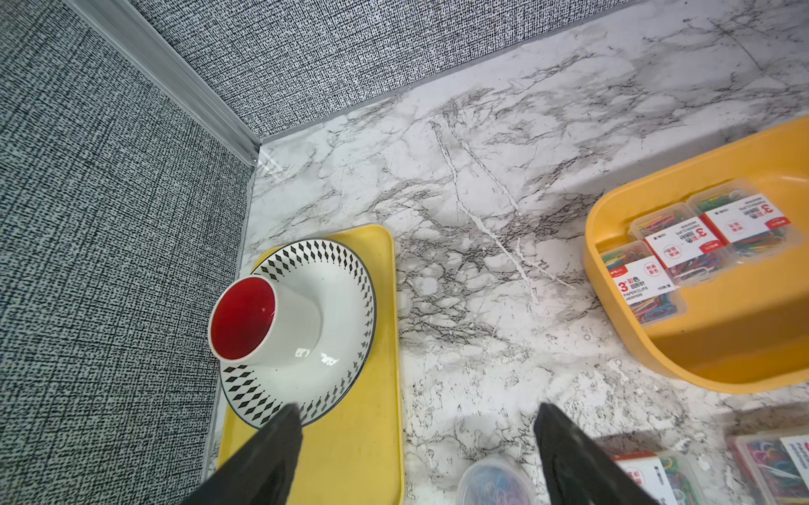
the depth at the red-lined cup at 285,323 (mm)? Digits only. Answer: 277
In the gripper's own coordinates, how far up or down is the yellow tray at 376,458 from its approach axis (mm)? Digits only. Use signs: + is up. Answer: -202
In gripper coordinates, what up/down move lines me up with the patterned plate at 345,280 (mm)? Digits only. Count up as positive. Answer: -92
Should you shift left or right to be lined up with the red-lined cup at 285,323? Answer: left
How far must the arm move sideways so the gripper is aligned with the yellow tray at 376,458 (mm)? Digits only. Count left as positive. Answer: 36
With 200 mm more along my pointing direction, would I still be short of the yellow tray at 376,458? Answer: no
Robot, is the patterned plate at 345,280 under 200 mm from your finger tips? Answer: no
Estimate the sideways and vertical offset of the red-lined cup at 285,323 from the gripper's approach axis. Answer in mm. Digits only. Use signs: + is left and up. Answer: 126, -92
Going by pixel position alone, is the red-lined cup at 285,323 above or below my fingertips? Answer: above
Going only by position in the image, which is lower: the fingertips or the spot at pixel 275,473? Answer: the spot at pixel 275,473
